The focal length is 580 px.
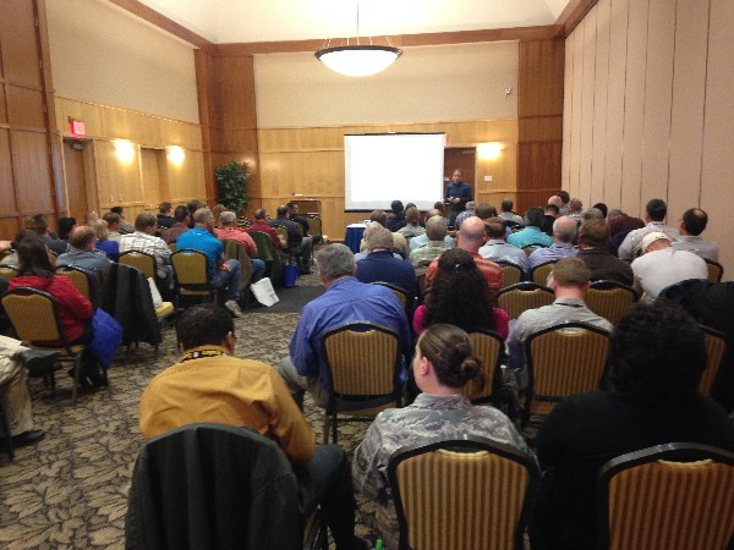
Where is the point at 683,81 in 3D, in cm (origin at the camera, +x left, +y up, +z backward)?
(-362, 222, -666)

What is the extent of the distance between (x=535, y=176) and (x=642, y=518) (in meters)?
13.5

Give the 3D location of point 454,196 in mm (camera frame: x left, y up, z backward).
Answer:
(-1888, 1703, -12547)

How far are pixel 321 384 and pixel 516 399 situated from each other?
1.15 m

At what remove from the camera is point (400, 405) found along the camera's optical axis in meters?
3.33

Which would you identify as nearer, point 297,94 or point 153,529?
point 153,529

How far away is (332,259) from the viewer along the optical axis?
3.45 meters

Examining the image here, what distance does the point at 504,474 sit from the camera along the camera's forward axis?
5.26 feet

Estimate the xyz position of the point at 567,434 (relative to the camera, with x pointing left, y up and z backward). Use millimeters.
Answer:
(-589, -470, -1712)

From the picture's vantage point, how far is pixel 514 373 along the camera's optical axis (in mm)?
3361

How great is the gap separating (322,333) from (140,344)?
3.92 m

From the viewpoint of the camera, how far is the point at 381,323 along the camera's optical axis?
3.24 metres

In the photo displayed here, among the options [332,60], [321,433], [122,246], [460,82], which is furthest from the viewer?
[460,82]

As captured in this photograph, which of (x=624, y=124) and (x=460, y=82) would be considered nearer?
(x=624, y=124)

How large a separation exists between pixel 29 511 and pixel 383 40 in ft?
43.5

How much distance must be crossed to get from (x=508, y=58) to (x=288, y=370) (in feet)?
41.7

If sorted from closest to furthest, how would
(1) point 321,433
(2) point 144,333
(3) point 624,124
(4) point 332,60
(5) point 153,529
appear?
(5) point 153,529, (1) point 321,433, (2) point 144,333, (3) point 624,124, (4) point 332,60

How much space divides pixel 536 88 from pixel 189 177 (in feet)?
28.1

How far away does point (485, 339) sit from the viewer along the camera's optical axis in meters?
2.91

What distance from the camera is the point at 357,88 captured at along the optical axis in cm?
1486

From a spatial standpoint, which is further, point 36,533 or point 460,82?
point 460,82

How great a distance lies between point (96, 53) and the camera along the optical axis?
34.3ft

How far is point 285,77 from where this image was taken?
15062 millimetres
